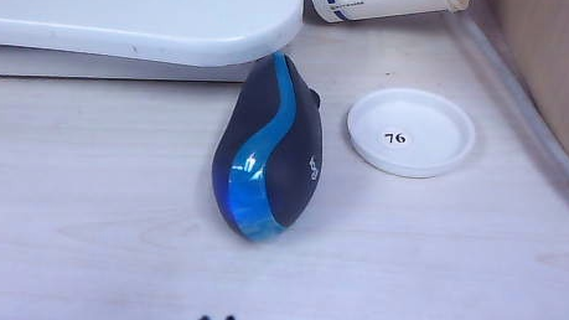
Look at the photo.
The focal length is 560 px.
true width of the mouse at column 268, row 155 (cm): 4.7
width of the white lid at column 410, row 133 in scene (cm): 6.8
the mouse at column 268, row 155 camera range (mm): 239
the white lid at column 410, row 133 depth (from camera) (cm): 31.7
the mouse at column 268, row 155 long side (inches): 3.2
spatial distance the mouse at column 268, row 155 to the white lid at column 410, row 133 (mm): 111
